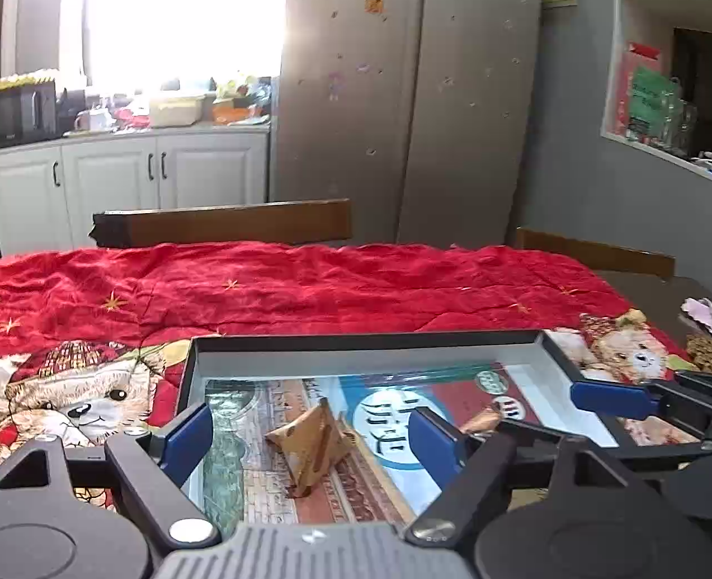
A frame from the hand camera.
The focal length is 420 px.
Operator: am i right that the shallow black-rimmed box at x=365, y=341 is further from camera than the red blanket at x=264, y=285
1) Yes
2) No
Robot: 2) No
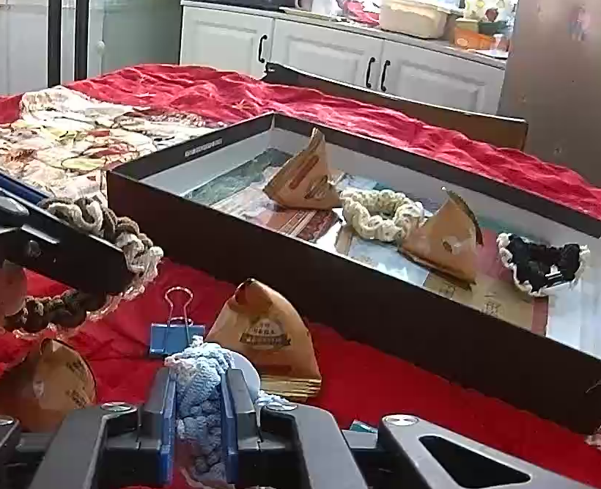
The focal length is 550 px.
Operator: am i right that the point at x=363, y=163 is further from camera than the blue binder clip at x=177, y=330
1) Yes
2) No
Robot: 1) Yes
